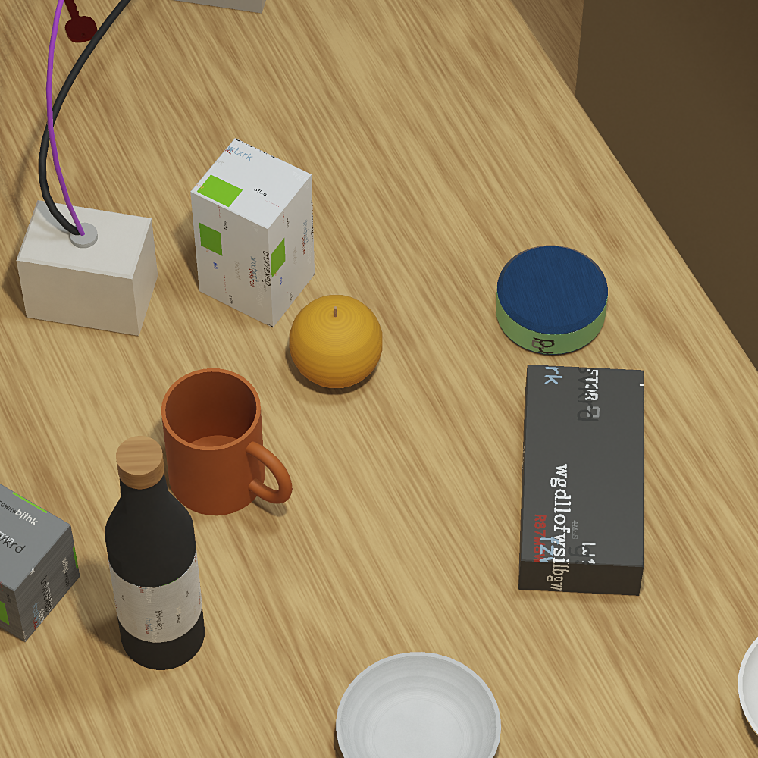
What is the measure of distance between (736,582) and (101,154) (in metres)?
0.63

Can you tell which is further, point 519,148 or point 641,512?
point 519,148

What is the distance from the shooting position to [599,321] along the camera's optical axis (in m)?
2.03

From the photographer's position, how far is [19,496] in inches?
73.83

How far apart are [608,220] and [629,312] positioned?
0.09 meters

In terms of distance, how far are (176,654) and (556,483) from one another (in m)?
0.30

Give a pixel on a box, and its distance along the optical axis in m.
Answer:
[254,232], 1.961 m

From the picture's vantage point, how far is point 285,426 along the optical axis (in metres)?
2.00

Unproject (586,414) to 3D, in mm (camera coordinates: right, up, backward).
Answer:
(152, -26, -1954)

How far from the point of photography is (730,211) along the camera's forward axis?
9.331 ft

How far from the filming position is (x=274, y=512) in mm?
1953

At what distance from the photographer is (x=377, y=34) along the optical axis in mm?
2223

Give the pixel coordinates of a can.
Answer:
(551, 299)

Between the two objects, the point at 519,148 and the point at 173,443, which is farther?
the point at 519,148

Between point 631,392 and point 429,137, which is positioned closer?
point 631,392

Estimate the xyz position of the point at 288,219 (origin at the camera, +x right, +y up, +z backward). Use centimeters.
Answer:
(-6.7, 11.9, -197.6)

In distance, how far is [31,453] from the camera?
198.3cm

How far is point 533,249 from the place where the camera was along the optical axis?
6.724ft

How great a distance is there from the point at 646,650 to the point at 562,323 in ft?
0.89
